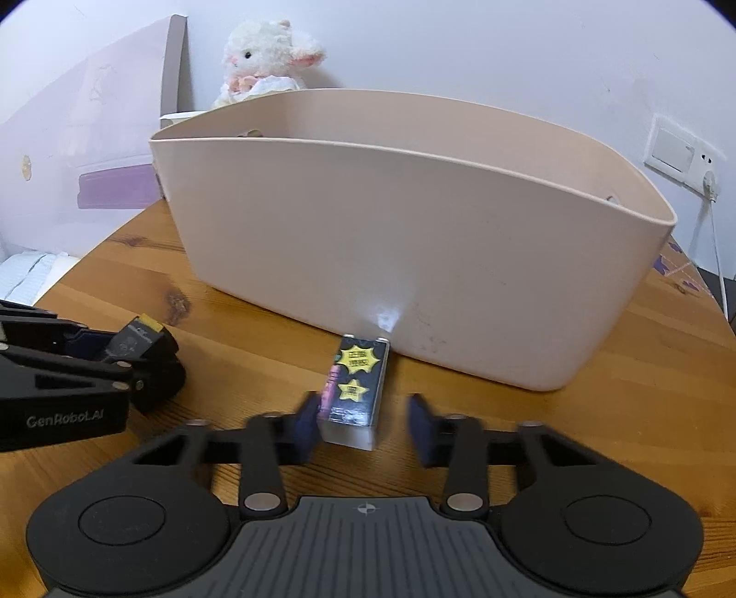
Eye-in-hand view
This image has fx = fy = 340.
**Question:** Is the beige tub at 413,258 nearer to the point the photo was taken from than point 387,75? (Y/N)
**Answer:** Y.

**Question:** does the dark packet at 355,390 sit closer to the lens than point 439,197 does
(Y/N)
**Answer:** N.

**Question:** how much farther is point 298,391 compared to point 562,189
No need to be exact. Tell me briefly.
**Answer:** 3 inches.

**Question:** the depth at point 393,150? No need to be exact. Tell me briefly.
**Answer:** 4 inches, roughly.

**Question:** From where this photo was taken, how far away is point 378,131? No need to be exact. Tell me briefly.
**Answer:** About 11 inches from the camera.

